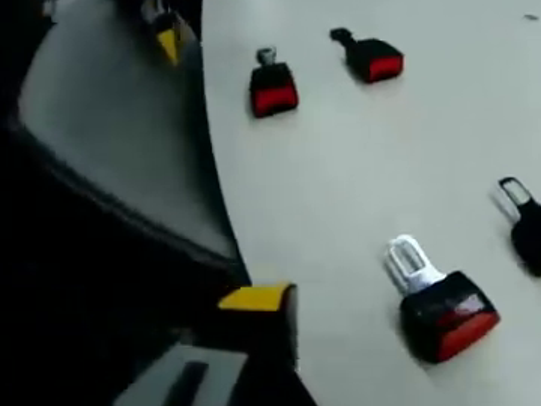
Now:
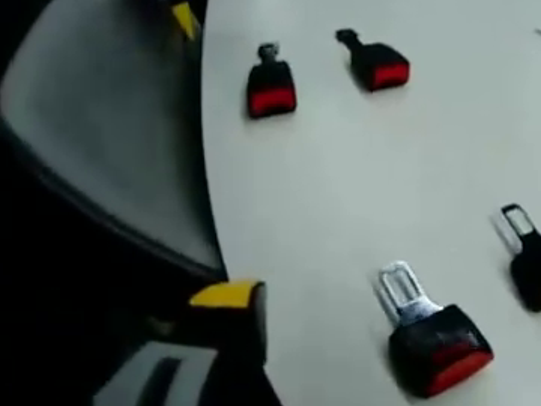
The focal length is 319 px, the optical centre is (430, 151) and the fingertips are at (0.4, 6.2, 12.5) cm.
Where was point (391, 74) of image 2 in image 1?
[386, 66]
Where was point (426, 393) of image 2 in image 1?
[436, 358]
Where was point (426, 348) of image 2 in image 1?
[434, 315]
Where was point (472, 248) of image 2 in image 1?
[473, 219]
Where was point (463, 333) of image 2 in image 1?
[469, 298]
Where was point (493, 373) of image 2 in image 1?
[501, 334]
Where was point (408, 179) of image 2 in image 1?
[407, 161]
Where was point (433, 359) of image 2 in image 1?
[442, 325]
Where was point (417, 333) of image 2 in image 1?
[425, 301]
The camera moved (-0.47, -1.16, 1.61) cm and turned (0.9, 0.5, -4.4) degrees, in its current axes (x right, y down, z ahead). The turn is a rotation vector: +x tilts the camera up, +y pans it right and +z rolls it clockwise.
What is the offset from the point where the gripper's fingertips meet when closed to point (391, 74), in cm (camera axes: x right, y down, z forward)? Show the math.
In image 1: (386, 66)
Lens distortion: small
Without the rotation = (386, 66) rotated by (-0.9, -0.5, 4.4) degrees = (390, 68)
Parallax in y = 68 - 74 = -6 px, too small to triangulate
Depth ~ 33.4 cm
Right of the camera ~ -4.2 cm
Down from the camera ~ -8.2 cm
From the fingertips = (right, down, depth) - fingertips = (-4.2, -8.2, 33.4) - (0.4, 6.2, 12.5) = (-4.6, -14.4, 20.9) cm
If I closed now, would that point be between the fingertips? no
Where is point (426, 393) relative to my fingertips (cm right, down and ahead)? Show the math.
In image 1: (436, 358)
Lens distortion: too large to triangulate
Depth ~ 13.9 cm
Right of the camera ~ -0.3 cm
Down from the camera ~ 13.4 cm
From the fingertips = (right, down, depth) - fingertips = (-0.3, 13.4, 13.9) - (0.4, 6.2, 12.5) = (-0.7, 7.2, 1.4) cm
If I closed now, would that point be between the fingertips? no
